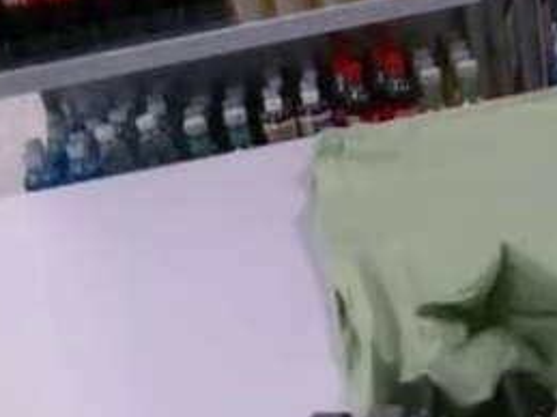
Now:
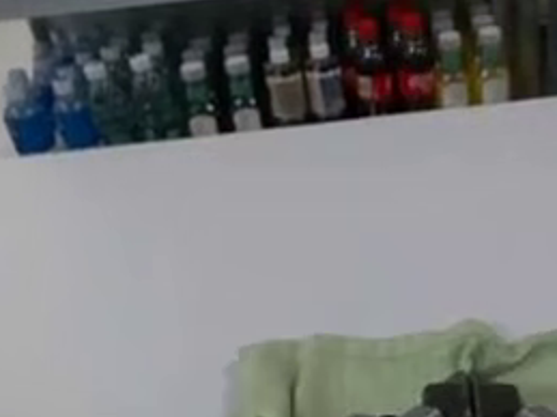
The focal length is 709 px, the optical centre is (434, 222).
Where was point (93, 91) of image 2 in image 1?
[104, 152]
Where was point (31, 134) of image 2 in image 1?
hidden
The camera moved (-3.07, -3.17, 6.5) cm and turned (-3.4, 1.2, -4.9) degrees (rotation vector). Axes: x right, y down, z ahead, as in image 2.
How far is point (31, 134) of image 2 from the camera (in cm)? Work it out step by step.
Same point in image 1: hidden, so can't triangulate
Estimated depth ~ 104.2 cm
